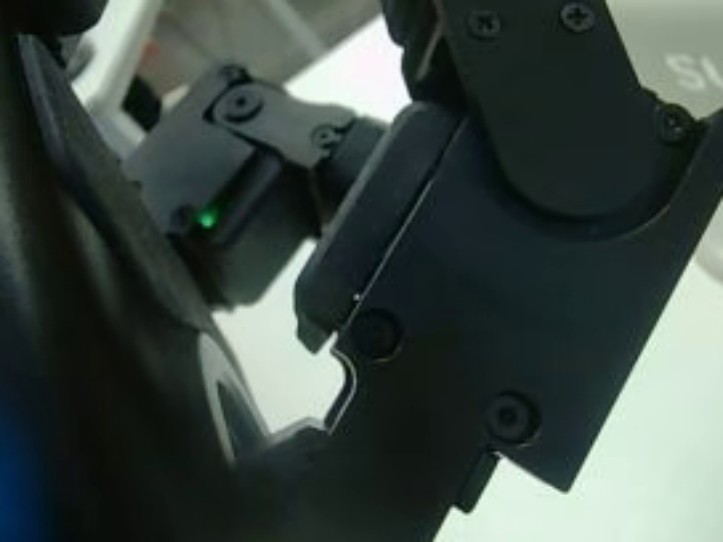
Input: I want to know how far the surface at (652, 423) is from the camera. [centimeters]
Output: 27.1 centimeters
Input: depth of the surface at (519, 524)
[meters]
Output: 0.275 meters
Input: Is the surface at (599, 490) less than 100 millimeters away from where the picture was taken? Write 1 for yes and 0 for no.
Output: 0
